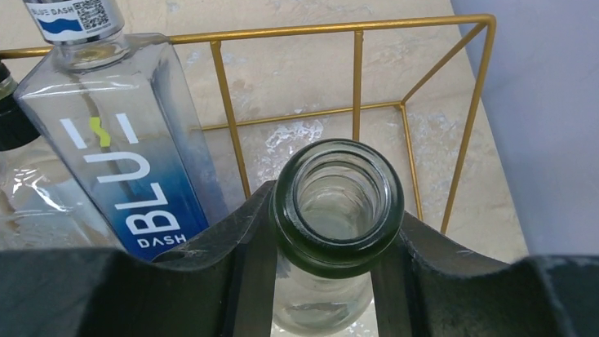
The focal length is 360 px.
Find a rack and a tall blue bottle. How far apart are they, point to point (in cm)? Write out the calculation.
Rack: at (356, 76), depth ≈ 22.8 cm
Tall blue bottle: at (130, 190), depth ≈ 19.6 cm
Offset across the image ≈ 14.6 cm
Depth offset = 22.8 − 19.6 = 3.2 cm
Distance = √(offset across the image² + depth offset²) = √(14.6² + 3.2²) = 14.9 cm
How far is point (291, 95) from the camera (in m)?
0.41
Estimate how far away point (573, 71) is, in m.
0.32
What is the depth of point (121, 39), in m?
0.17
